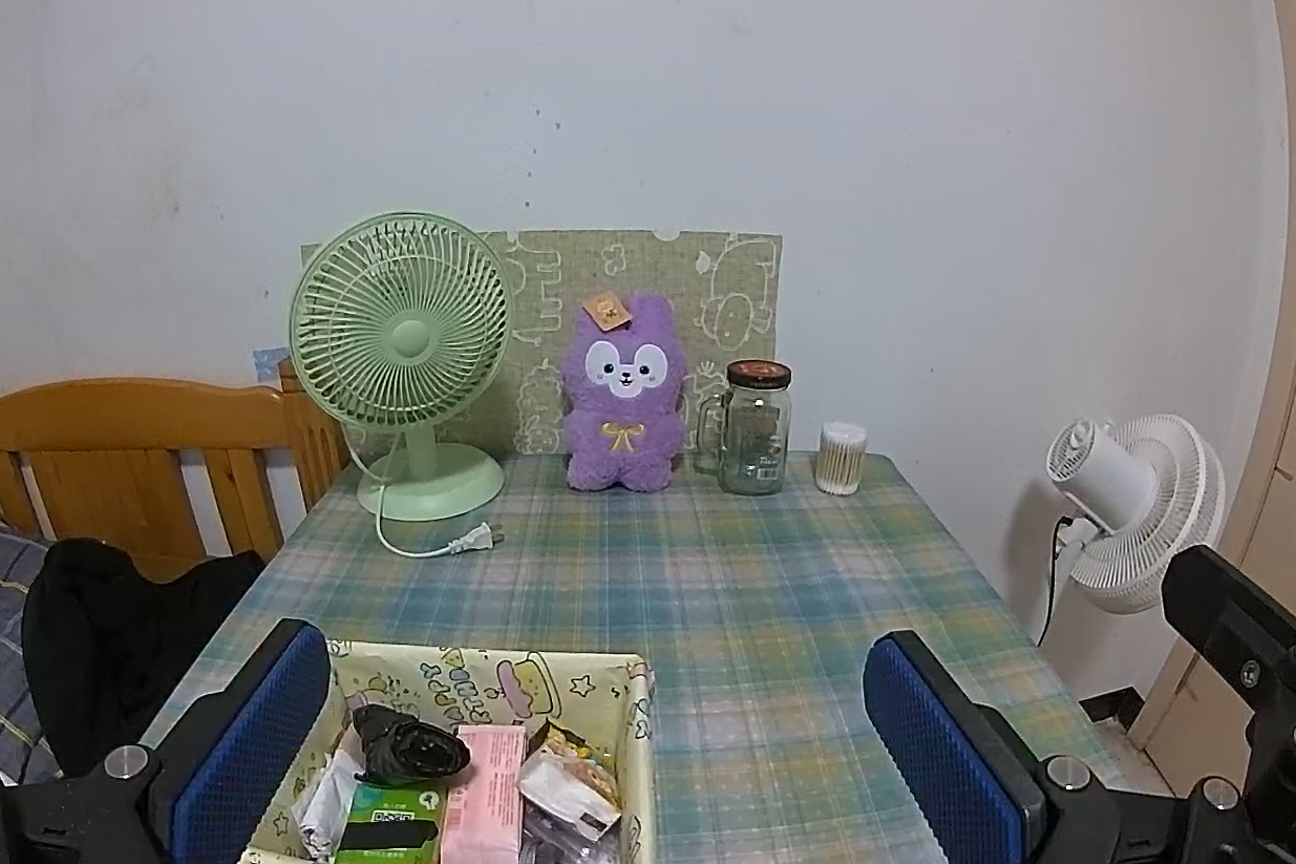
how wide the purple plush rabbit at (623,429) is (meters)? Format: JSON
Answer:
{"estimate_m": 0.125}
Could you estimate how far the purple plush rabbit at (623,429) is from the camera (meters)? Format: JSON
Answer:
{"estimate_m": 0.710}
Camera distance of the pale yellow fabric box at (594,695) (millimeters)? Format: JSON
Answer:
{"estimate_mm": 343}
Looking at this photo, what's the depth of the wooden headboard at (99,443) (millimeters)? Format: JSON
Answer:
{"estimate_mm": 816}
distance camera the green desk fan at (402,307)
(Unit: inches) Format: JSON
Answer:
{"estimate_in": 22.2}
